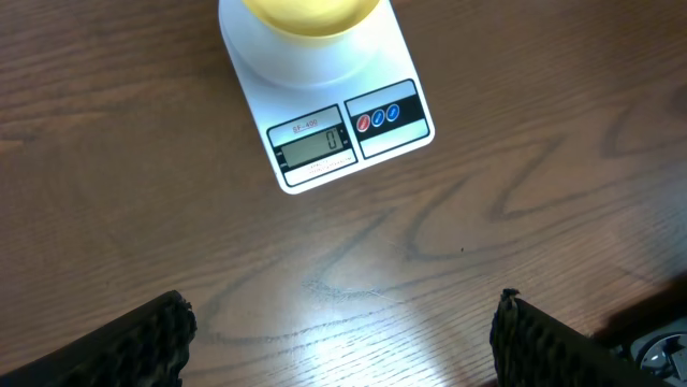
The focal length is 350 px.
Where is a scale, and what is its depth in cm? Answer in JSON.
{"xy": [334, 102], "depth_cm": 30.9}
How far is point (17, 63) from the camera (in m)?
0.304
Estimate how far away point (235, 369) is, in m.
0.316
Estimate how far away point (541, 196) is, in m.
0.349
